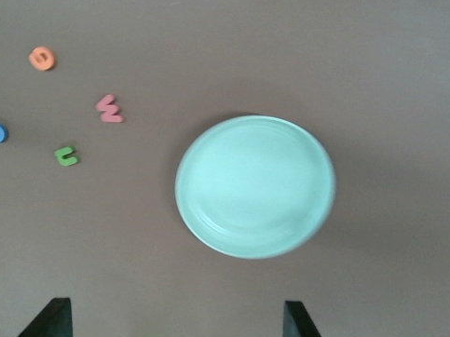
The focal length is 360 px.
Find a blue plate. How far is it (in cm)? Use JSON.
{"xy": [254, 181], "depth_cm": 47.5}
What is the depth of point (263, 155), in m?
0.461
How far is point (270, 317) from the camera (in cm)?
56.8
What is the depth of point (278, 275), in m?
0.536
